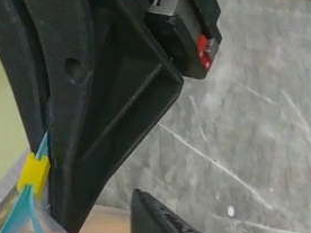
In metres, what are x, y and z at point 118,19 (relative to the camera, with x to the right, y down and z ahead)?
(-0.012, -0.031, 0.159)

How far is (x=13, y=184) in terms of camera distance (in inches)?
12.91

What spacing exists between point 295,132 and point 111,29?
12.27 inches

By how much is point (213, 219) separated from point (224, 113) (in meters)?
0.096

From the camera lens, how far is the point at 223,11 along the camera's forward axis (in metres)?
0.491

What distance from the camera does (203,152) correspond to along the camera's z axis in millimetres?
434

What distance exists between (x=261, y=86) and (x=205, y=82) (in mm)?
49

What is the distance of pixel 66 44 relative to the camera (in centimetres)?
14.6

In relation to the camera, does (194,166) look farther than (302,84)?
No

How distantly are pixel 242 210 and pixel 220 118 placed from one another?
8.2cm

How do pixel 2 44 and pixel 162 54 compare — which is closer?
pixel 2 44

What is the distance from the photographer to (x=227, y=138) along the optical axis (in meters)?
0.440

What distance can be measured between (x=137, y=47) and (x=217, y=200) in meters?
0.265

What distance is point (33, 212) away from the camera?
165 mm

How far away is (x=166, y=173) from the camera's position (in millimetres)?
425

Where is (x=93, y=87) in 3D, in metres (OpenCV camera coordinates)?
(-0.022, -0.010, 0.171)

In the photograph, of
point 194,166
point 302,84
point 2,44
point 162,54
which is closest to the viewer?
point 2,44

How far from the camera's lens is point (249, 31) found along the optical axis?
1.587 feet

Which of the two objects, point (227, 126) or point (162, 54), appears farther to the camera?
point (227, 126)

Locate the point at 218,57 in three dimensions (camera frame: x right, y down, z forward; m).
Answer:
(0.055, -0.053, 0.471)

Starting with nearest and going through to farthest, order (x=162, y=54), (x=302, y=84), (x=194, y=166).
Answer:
1. (x=162, y=54)
2. (x=194, y=166)
3. (x=302, y=84)

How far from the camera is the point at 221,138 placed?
43.9 cm

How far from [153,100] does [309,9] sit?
0.338 m
